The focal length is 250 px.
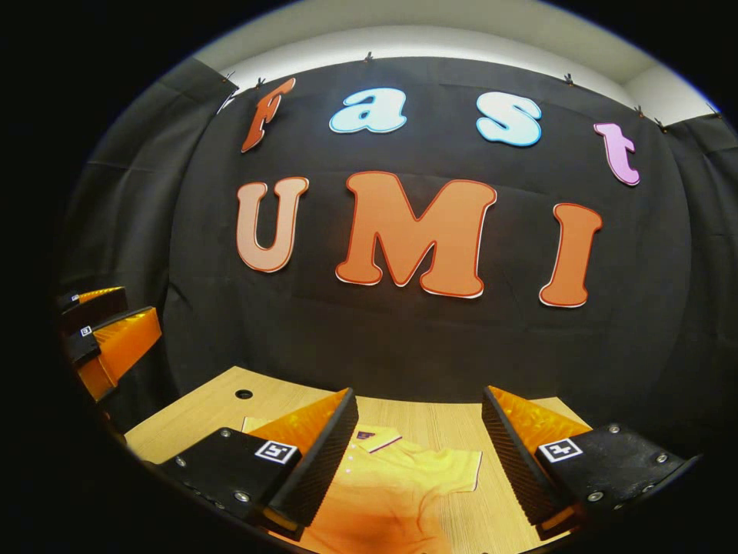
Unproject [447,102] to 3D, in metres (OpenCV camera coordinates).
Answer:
(0.183, -0.557, 0.499)

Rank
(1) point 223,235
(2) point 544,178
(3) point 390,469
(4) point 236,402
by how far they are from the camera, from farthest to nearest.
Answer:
(1) point 223,235, (4) point 236,402, (2) point 544,178, (3) point 390,469

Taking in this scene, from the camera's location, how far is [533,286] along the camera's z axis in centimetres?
51.4

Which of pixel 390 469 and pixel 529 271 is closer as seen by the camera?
pixel 390 469

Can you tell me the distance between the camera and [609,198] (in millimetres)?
411

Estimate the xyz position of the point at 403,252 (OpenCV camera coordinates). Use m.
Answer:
(0.081, -0.065, 0.573)

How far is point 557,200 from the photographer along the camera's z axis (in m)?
0.464

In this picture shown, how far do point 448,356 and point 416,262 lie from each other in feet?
0.963

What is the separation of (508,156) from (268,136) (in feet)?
2.360

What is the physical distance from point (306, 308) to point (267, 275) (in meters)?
0.165

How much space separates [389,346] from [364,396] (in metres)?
0.223

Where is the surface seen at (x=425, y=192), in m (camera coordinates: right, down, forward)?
(0.127, -0.228, 0.544)

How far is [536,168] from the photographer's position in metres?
0.467

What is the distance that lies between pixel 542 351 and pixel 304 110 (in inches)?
43.02

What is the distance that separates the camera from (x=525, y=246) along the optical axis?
50.5 cm

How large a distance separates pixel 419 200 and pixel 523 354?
0.540 m

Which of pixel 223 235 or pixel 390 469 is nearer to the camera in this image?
pixel 390 469

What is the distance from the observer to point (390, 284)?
0.597 m

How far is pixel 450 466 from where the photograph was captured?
0.336 metres

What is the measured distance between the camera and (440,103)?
50.4 cm

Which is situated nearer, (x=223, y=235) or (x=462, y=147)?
(x=462, y=147)

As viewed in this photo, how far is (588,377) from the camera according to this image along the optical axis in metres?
0.497

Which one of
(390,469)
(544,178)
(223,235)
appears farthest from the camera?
(223,235)
